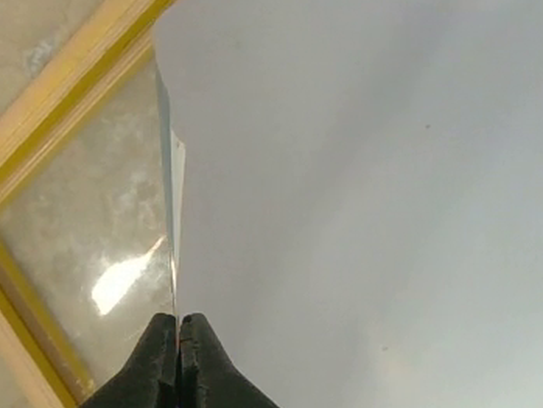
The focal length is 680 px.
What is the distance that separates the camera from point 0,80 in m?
0.281

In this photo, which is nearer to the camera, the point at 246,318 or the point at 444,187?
the point at 444,187

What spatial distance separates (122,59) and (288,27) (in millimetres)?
65

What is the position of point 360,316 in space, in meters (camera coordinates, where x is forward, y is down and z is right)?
(0.240, 0.040, 0.030)

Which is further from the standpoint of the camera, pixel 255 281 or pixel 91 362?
pixel 91 362

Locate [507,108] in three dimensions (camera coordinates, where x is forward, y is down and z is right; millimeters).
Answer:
(222, -29, 72)

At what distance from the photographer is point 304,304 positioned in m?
0.245

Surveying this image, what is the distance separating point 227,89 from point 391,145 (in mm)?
61

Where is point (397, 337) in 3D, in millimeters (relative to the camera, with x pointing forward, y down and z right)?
(237, 46, 43)

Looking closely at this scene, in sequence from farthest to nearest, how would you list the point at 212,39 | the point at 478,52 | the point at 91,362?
the point at 91,362, the point at 212,39, the point at 478,52

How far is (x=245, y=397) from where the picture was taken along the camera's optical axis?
0.312ft

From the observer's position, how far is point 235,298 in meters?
0.250

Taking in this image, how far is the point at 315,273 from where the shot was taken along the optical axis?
24.4 cm

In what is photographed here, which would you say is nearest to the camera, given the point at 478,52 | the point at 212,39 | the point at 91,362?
the point at 478,52

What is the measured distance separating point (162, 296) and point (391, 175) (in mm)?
100

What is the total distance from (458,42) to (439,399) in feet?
0.384

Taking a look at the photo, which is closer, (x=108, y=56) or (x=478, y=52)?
(x=478, y=52)

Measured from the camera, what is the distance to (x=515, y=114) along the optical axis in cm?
22.1

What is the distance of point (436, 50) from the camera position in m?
0.227

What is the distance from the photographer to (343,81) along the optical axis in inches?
9.30

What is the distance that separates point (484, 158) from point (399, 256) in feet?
0.135

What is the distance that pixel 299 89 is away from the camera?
0.240 meters

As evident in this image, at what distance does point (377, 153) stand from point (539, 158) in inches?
1.93
